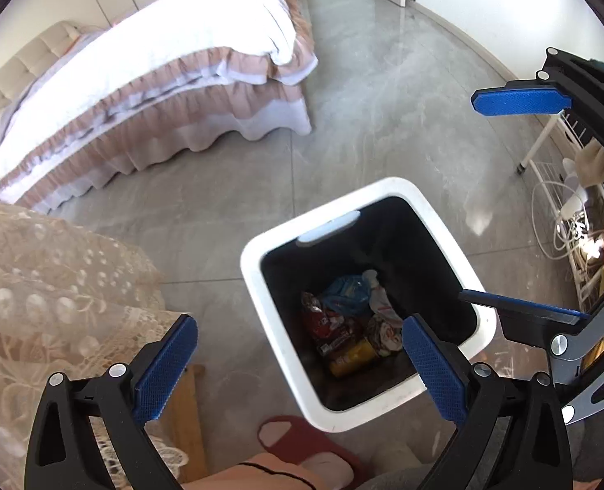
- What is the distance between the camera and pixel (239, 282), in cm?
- 55.4 cm
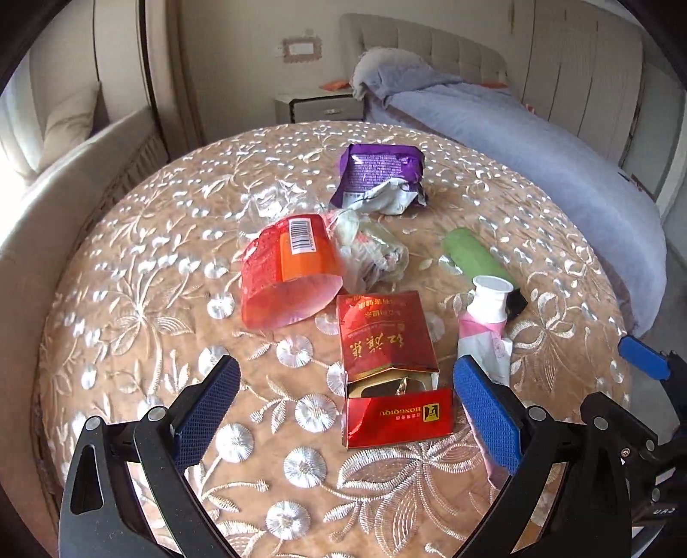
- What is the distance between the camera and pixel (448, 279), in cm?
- 21.0 cm
